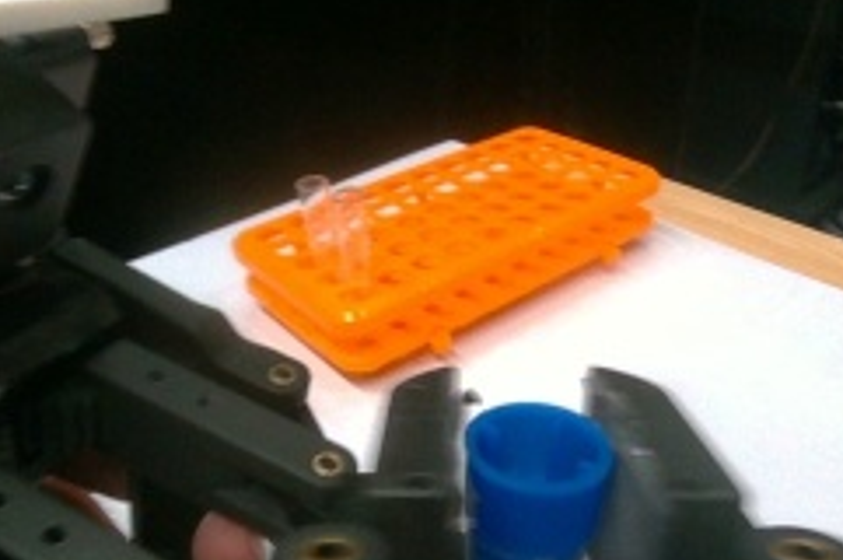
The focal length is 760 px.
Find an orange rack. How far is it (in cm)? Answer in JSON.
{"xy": [515, 211], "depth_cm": 44.1}
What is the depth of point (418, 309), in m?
0.40
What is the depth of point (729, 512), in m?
0.07
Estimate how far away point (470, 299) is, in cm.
41.6
